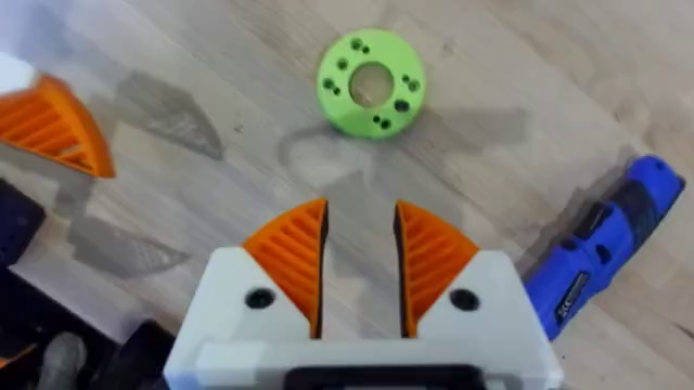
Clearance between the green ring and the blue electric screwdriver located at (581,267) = 6.5in
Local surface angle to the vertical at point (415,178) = 90°
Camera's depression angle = 78°
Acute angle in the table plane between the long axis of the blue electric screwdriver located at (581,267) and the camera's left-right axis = 53°
